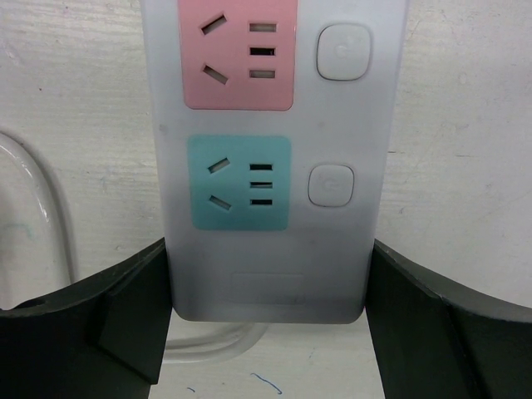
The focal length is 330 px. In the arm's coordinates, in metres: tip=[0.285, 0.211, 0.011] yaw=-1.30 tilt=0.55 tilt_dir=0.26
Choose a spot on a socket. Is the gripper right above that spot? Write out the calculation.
Socket: at (237, 43)
Spot straight below the gripper: (269, 244)
Gap right in the image ~ -0.009 m
Gap up in the image ~ 0.079 m
Image right, in the arm's axes = (cos(yaw), sin(yaw)) = (cos(-1.30), sin(-1.30)) = (0.267, -0.964)
Image up, in the arm's axes = (-sin(yaw), cos(yaw)) = (0.964, 0.267)
Move = gap right * image right + gap up * image up = -0.009 * (0.267, -0.964) + 0.079 * (0.964, 0.267) = (0.074, 0.030) m
New position = tip + move = (0.285, 0.211) + (0.074, 0.030) = (0.359, 0.241) m
Distance to move = sqrt(0.074**2 + 0.030**2) = 0.080 m
Lined up (within 0.02 m)? 0.080 >= 0.02, so no
